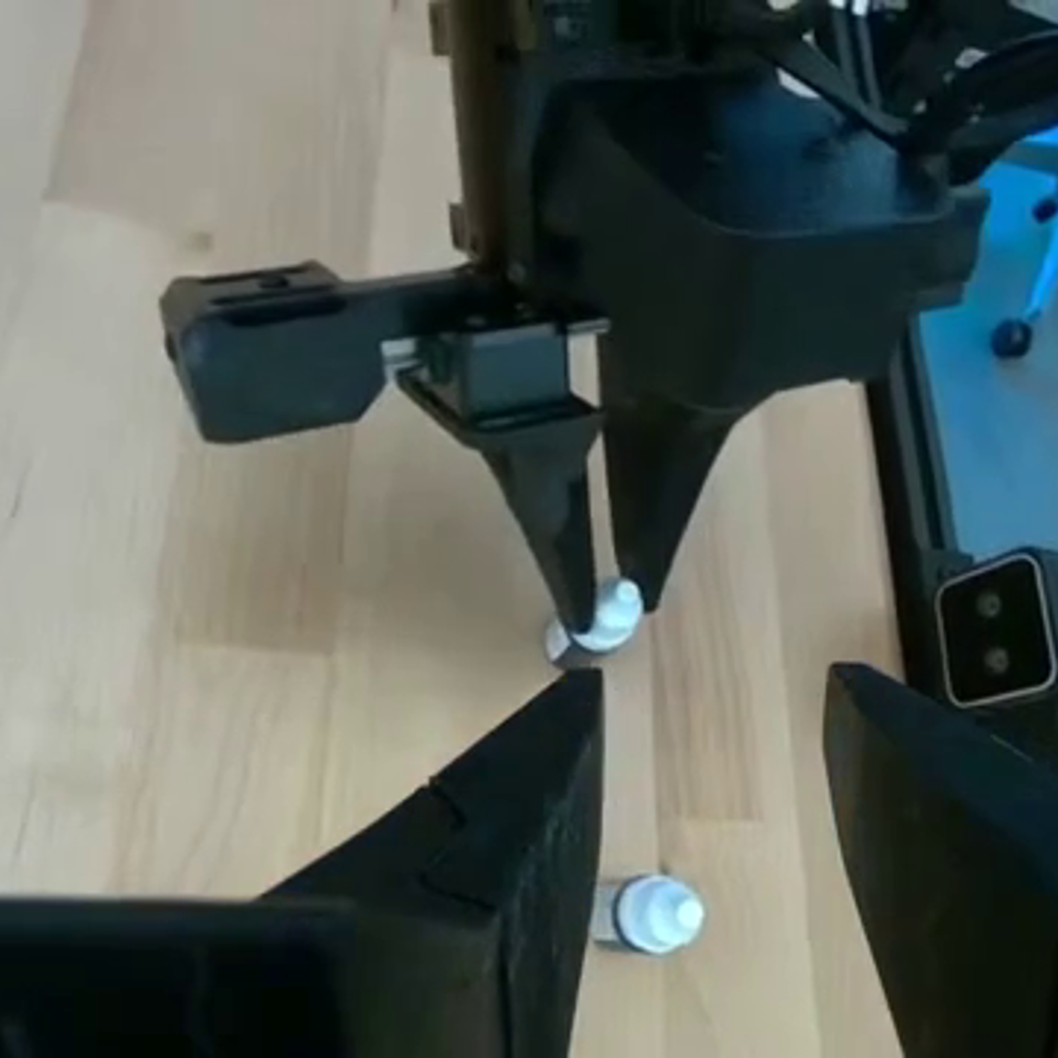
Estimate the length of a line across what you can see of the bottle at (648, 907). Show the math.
Real size ≈ 1.8 cm
Opposite edges: (648, 874), (648, 953)
Size in the image = 953 - 874 = 79 px
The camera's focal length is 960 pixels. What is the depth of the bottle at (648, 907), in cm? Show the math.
Distance = focal length · real size / size in the image = 960 · 1.8 / 79 = 21.9 cm
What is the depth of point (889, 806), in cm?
8.5
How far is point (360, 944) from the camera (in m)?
0.036
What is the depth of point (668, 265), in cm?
15.5
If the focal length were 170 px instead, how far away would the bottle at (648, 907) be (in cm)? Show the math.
Distance = focal length · real size / size in the image = 170 · 1.8 / 79 = 3.9 cm
